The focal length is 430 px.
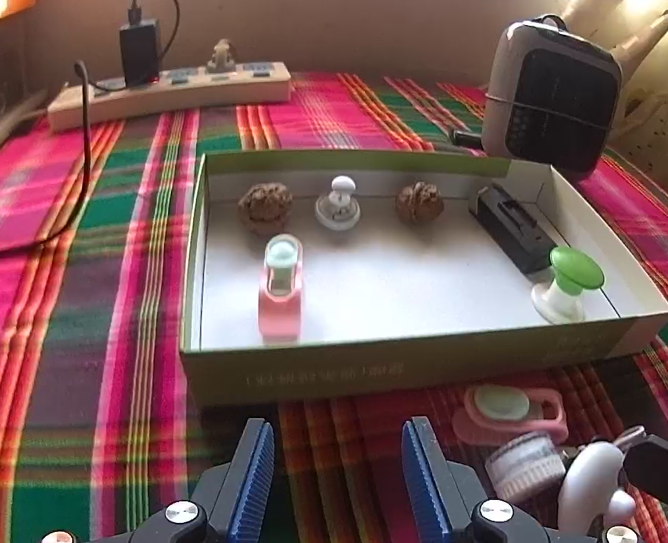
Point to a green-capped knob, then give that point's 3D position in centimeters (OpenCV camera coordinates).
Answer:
(571, 282), at (11.8, 0.3, 19.1)

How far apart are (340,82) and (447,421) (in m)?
0.43

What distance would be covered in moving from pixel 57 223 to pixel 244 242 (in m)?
0.13

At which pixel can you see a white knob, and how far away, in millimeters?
(337, 203), 231 millimeters

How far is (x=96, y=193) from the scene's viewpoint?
10.34 inches

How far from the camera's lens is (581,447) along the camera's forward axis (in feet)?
0.48

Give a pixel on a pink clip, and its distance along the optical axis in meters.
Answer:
[281,293], 0.173 meters

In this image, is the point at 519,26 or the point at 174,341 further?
the point at 519,26

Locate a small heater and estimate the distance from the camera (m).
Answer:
(550, 96), 0.293 m

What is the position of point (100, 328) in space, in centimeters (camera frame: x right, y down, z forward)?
(-11.0, 2.4, 17.9)

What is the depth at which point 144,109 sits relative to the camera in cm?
37.3

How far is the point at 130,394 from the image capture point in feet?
0.51

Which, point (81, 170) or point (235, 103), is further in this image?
point (235, 103)

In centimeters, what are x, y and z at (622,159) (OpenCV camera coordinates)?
(37.4, -15.8, 45.6)

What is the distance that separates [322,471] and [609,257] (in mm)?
211

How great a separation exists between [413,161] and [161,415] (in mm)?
204

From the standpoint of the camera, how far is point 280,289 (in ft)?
0.57

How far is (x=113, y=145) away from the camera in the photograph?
325 millimetres

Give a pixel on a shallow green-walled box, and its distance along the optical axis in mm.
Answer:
[405, 370], 157 mm

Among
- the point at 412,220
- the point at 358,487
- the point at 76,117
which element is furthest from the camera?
the point at 76,117

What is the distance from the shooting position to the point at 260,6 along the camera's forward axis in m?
0.49

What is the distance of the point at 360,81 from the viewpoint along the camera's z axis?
19.52 inches

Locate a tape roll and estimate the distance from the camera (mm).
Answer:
(524, 463), 123 mm
